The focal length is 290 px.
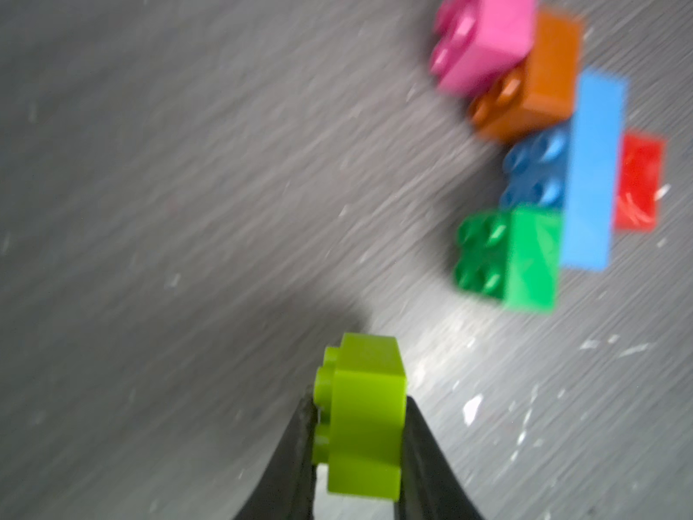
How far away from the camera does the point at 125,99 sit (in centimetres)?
10.1

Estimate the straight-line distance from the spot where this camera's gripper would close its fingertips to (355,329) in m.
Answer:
0.029

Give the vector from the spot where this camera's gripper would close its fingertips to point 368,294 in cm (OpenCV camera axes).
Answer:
(0.7, -3.5, 2.0)

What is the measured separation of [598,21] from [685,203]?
0.308ft

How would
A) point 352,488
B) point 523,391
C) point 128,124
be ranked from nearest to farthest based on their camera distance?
point 352,488, point 128,124, point 523,391

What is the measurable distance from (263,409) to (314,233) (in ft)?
0.213

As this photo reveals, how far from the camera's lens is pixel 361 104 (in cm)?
11.4

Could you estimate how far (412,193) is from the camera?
0.118 metres

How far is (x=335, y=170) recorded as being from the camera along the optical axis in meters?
0.113

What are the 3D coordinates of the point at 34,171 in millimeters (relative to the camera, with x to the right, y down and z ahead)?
(-104, -28, 98)

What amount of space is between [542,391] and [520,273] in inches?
2.75

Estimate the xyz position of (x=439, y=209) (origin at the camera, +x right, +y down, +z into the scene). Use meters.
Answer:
(0.039, -0.020, 0.120)

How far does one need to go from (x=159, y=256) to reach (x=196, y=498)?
83mm

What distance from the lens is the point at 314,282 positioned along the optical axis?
113 mm

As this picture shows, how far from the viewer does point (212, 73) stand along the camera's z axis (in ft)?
0.346

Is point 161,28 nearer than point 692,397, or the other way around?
point 161,28

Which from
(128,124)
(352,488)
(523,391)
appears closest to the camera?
(352,488)

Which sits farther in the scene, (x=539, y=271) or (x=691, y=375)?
(x=691, y=375)

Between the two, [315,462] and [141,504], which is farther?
[141,504]

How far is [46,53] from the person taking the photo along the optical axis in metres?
0.097

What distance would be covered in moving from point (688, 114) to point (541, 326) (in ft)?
0.419

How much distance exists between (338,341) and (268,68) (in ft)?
0.333

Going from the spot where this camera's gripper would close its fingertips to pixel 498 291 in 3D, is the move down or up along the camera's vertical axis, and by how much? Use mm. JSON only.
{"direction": "up", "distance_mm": 38}

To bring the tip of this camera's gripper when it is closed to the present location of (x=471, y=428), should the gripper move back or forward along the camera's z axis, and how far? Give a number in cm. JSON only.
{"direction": "forward", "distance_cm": 2.8}

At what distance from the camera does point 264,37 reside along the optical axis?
10.8 centimetres

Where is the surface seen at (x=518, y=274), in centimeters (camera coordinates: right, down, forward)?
(5.6, 0.4, 9.4)

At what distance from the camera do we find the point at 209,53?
0.105 metres
